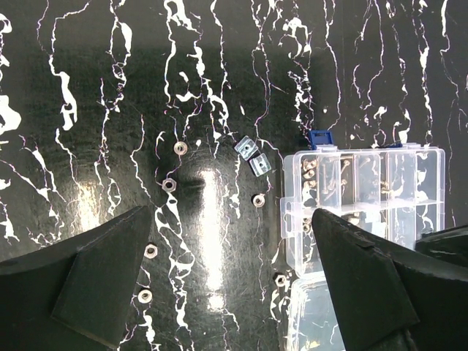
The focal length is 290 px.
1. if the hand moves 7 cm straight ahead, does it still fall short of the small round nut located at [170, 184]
yes
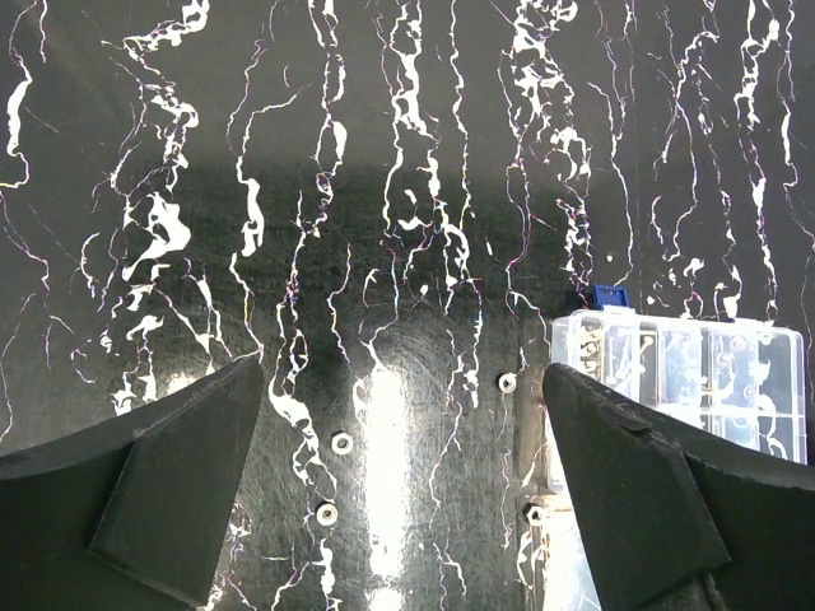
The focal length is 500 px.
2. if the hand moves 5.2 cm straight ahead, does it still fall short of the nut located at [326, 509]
no
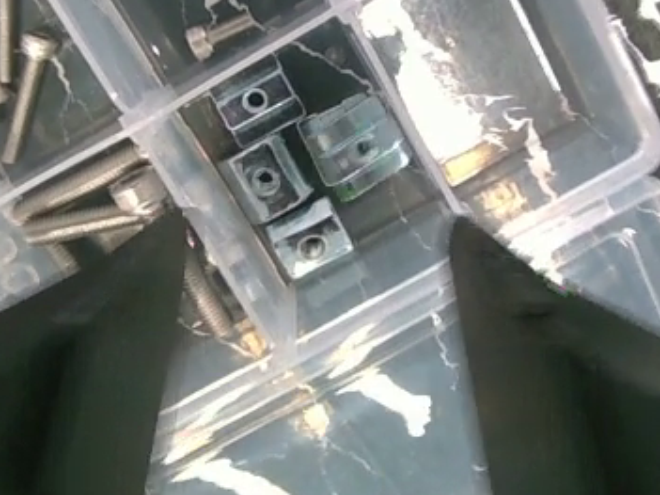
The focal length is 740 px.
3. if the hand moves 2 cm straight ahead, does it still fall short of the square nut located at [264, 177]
yes
